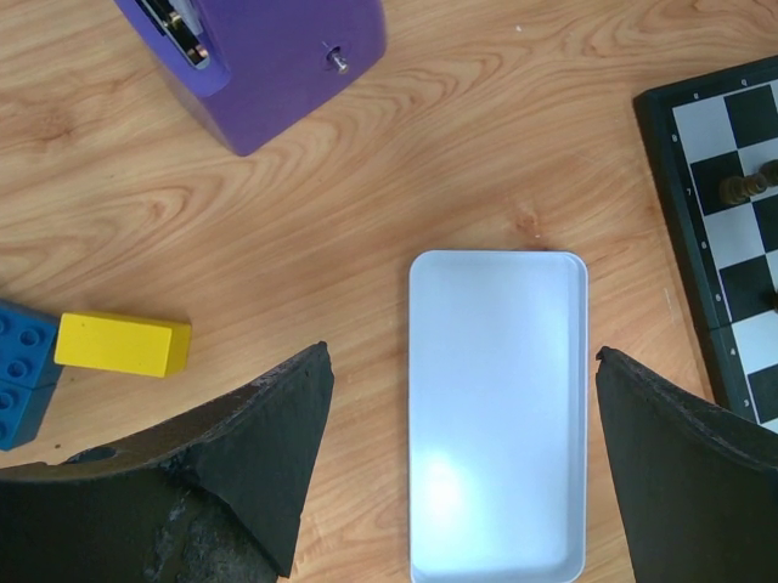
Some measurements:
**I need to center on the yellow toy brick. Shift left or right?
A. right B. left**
B

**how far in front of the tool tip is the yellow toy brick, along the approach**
6 centimetres

